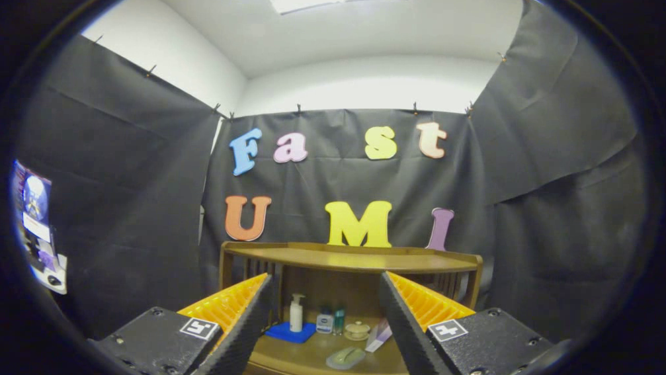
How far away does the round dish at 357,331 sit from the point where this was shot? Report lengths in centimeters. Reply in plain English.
55 cm.

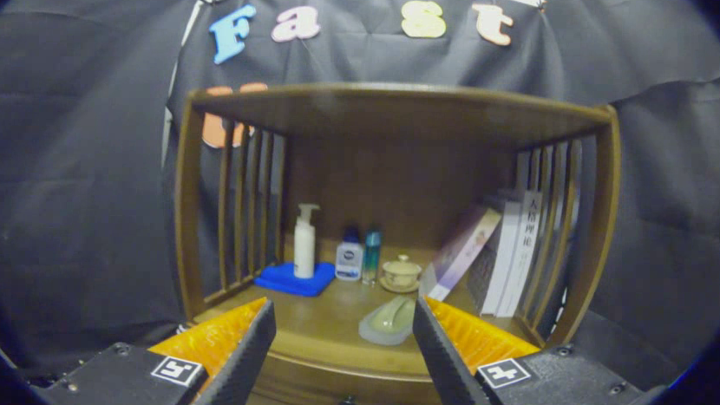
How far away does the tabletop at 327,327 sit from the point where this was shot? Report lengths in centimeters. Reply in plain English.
41 cm.

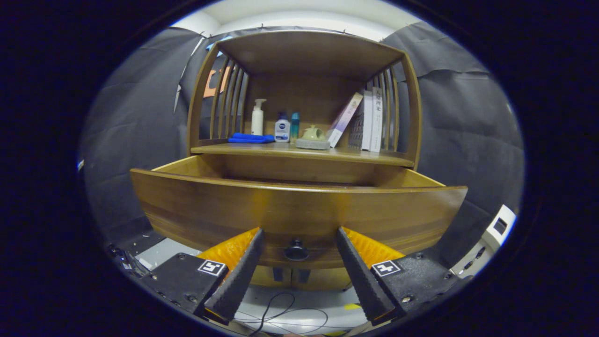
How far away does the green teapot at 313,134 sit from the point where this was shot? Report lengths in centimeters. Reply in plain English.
38 cm.

